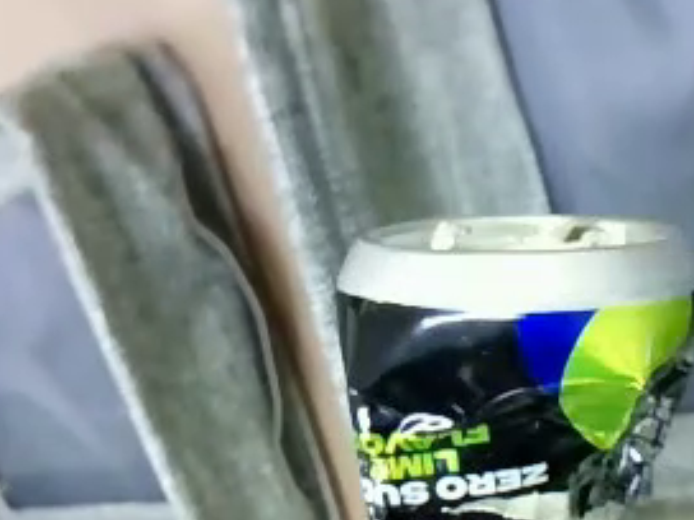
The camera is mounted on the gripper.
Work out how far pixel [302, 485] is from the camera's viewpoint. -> 35 cm
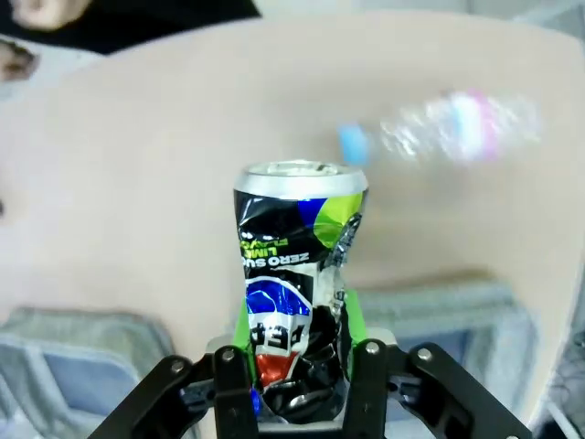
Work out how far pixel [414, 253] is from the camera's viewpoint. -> 30 cm
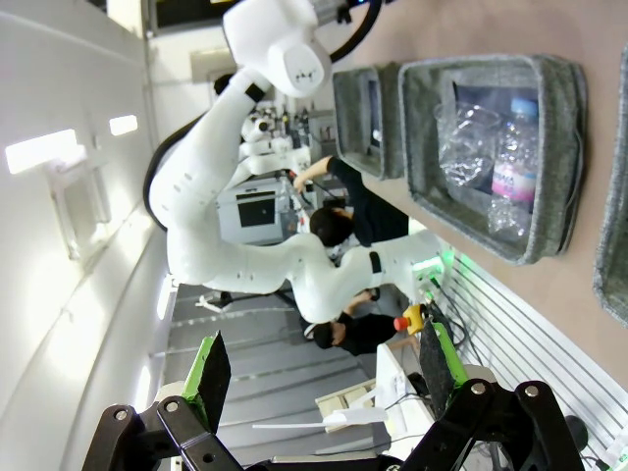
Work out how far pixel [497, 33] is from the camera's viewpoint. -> 36 cm
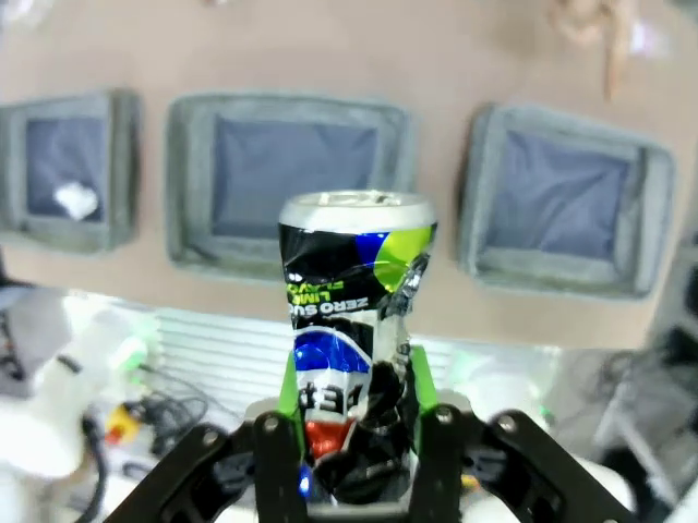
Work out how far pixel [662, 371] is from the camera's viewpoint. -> 135 cm
